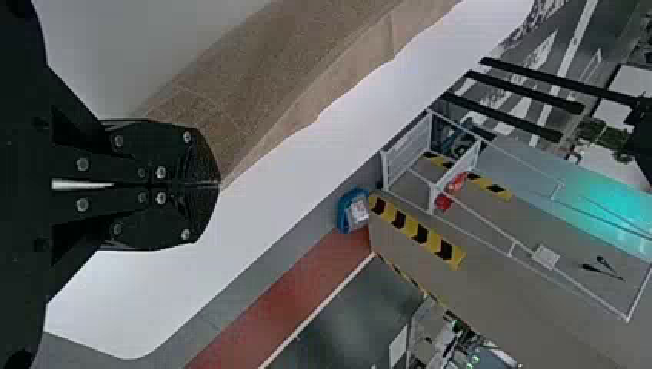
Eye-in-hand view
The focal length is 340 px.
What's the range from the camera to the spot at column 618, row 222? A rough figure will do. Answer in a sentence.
The camera is 210 cm from the spot at column 618, row 222.

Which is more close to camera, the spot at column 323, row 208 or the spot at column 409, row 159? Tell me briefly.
Looks like the spot at column 323, row 208.

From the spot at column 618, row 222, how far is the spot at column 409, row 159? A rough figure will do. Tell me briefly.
About 138 cm.

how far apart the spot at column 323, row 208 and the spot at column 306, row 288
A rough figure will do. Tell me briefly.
My estimate is 77 cm.

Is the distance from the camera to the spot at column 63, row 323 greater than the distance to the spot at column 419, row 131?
no

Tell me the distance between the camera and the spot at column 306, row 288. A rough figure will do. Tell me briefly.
Maybe 258 cm.

